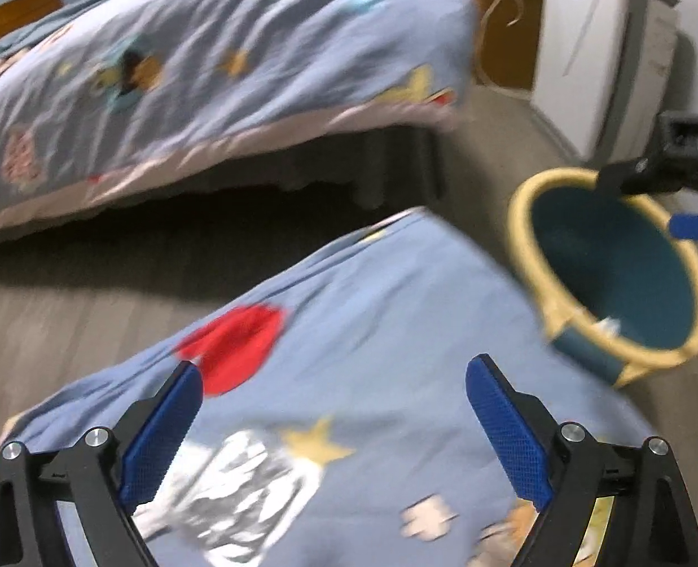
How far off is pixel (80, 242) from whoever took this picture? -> 27.8 inches
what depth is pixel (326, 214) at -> 27.5 inches
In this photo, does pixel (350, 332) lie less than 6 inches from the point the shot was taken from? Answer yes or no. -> no
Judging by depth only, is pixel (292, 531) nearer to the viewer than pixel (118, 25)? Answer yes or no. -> yes
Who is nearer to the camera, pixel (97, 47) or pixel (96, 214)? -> pixel (97, 47)
